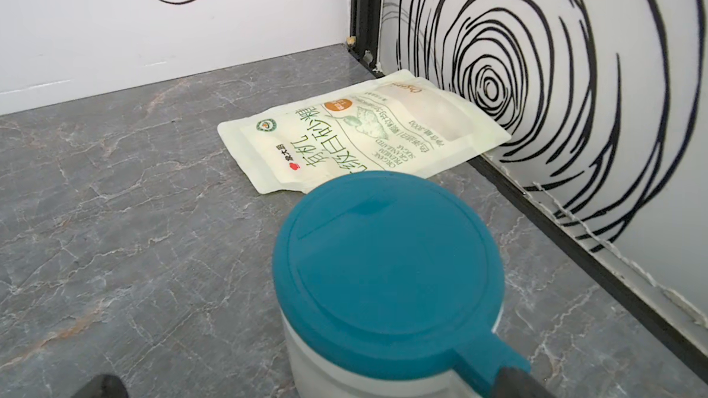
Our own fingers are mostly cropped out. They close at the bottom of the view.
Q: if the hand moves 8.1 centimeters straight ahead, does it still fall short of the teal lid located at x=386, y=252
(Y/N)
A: N
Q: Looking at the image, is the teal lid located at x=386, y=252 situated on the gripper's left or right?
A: right
